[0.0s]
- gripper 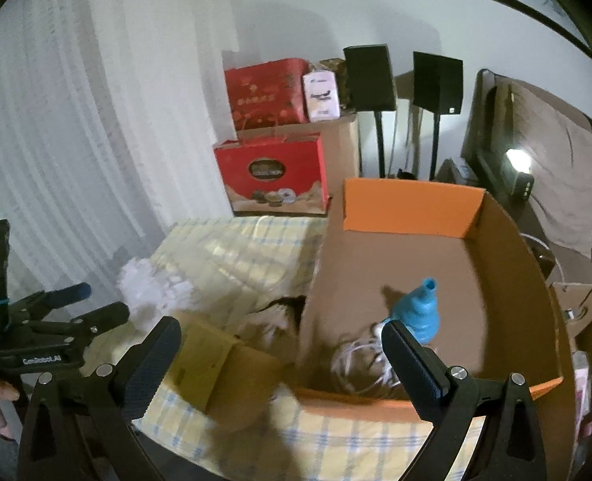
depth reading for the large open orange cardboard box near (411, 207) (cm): 34.4
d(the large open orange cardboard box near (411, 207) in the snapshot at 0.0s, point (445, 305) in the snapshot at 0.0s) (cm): 15.6
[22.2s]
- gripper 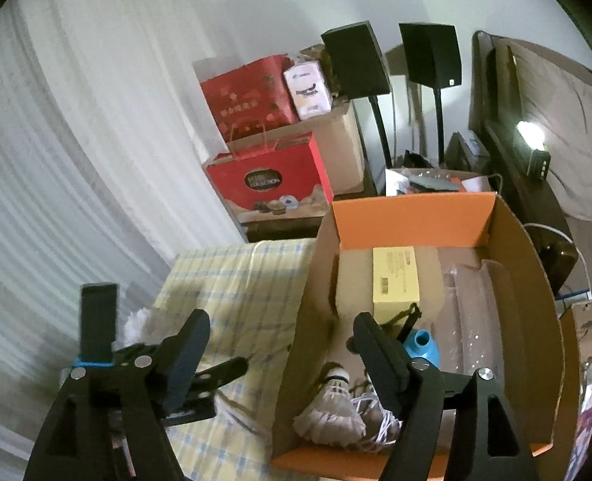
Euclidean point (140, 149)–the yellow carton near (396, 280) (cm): 52.5
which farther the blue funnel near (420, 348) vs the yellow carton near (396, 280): yellow carton
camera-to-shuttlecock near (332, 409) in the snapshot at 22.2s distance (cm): 18.0
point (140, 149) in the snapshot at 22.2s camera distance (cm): 41.8
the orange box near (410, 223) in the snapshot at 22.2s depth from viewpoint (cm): 30.3
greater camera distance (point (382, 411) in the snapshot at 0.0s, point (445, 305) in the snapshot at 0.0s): point (445, 305) in the snapshot at 0.0s
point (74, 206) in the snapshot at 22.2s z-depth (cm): 35.0
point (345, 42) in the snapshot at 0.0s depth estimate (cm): 74.6
